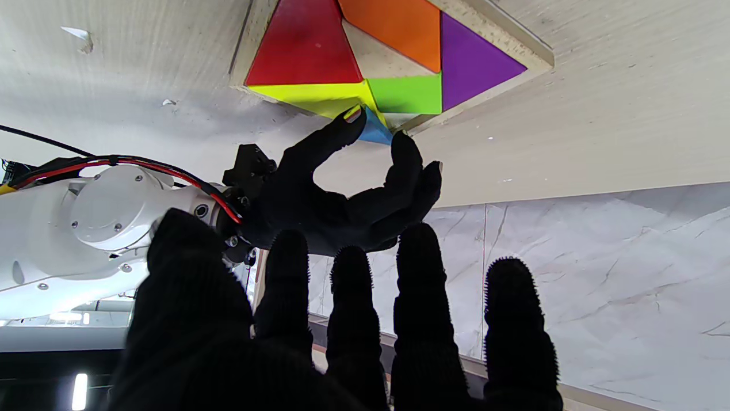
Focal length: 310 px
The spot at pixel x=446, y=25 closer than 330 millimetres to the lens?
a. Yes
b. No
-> a
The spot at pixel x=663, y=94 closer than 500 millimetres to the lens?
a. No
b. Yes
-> b
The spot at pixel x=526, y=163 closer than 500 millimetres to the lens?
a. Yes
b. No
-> a
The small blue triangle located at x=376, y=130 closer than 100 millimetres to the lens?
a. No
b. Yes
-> a
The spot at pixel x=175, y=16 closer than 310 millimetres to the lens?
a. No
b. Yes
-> b
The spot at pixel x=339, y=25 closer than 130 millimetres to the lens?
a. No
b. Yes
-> a
